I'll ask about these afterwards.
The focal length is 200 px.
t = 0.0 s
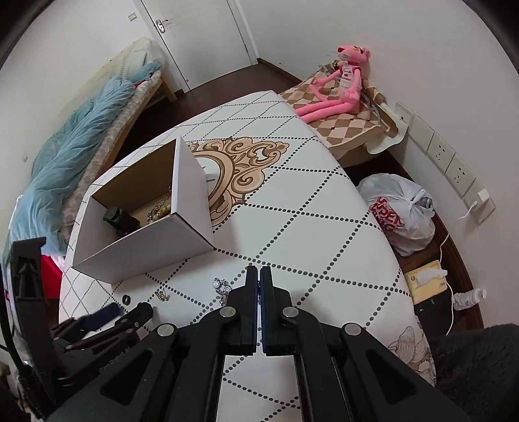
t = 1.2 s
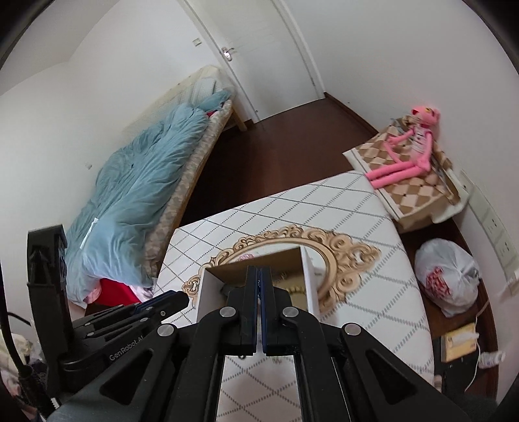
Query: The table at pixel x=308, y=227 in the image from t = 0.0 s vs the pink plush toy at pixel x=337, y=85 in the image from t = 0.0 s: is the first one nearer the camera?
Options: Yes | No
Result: Yes
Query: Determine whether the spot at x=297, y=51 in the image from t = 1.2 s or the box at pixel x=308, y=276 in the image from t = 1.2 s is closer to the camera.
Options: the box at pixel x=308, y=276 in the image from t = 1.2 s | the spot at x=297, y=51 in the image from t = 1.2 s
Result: the box at pixel x=308, y=276 in the image from t = 1.2 s
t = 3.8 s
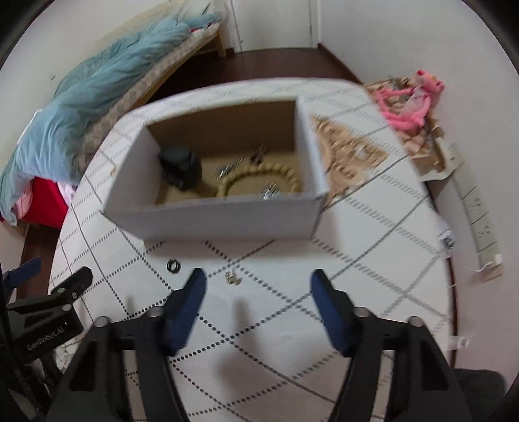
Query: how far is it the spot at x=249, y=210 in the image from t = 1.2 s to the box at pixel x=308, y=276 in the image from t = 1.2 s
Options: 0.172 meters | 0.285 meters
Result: 0.285 meters
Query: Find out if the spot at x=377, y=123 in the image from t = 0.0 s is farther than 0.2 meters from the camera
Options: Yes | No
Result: Yes
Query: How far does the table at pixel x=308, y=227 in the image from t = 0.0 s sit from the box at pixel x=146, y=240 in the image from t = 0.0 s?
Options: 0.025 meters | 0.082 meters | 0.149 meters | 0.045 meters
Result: 0.149 meters
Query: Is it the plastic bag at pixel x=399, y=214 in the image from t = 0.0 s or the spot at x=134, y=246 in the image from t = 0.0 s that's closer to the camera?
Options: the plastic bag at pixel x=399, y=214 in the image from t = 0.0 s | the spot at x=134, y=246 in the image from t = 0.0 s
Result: the spot at x=134, y=246 in the image from t = 0.0 s
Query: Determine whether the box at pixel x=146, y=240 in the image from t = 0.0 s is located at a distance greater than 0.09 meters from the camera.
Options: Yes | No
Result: Yes
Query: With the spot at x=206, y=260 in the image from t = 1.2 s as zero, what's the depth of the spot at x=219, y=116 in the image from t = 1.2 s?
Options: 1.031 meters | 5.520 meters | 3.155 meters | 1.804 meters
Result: 1.031 meters
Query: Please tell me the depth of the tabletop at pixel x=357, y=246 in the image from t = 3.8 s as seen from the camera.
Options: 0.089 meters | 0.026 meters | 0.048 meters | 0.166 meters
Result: 0.166 meters
